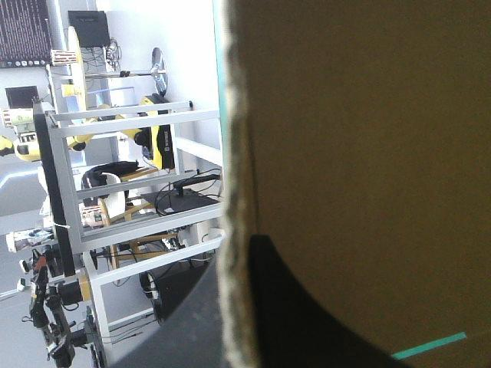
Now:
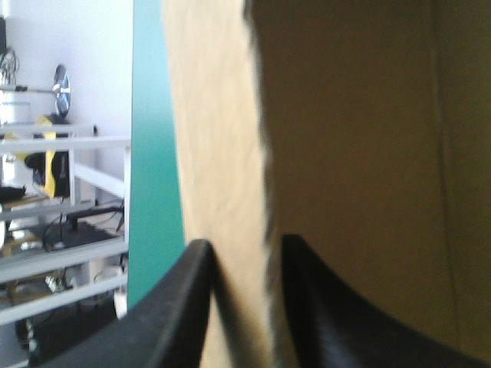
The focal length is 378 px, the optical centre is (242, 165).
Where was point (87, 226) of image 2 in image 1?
[192, 193]
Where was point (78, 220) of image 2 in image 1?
[183, 188]
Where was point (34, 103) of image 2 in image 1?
[137, 86]
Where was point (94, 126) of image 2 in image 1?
[190, 101]
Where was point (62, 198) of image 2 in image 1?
[168, 169]
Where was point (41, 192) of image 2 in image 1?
[150, 165]
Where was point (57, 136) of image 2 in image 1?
[159, 113]
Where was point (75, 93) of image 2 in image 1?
[170, 74]
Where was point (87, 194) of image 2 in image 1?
[189, 164]
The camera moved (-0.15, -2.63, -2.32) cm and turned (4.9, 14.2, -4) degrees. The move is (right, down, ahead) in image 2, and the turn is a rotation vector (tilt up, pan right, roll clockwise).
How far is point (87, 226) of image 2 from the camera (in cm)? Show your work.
In image 1: (192, 193)
Lens distortion: small
Without the rotation = (192, 193) rotated by (-4.9, -14.2, 4) degrees = (87, 222)
Parallax in y = 222 - 226 = -4 px, too small to triangulate
Depth ~ 227.9 cm
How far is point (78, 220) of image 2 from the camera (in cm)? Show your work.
In image 1: (183, 188)
Lens distortion: small
Without the rotation = (183, 188) rotated by (-4.9, -14.2, 4) degrees = (77, 216)
Parallax in y = 216 - 220 = -4 px, too small to triangulate
Depth ~ 232.3 cm
